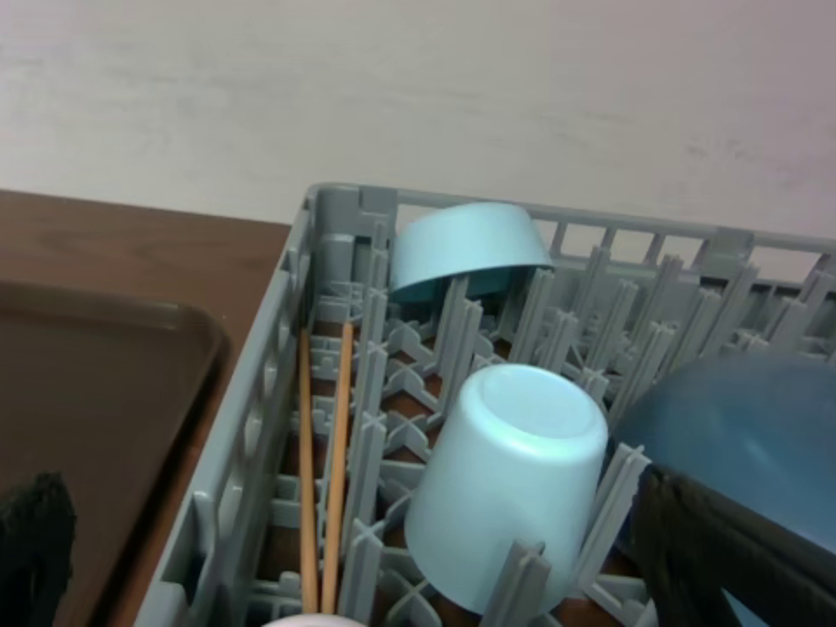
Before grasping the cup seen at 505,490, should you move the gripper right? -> yep
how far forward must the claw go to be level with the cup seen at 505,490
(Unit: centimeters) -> 8.8 cm
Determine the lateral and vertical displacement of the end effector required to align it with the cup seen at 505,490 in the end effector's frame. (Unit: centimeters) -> 6.0 cm right, then 7.4 cm down
